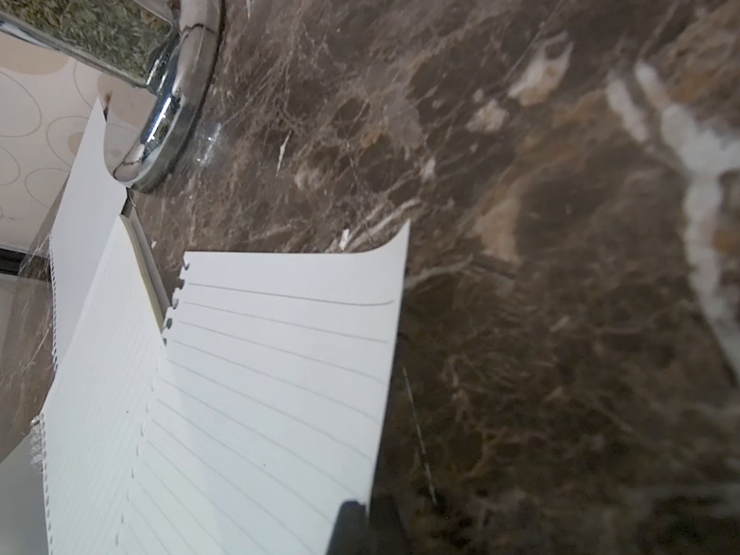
* **the spot at (559, 477) camera range (cm):** 8.3
* **far object the spot at (446, 13) vs the spot at (682, 45):** spot at (446, 13)
* **sensor-to-spot at (323, 187) distance (cm):** 15.4
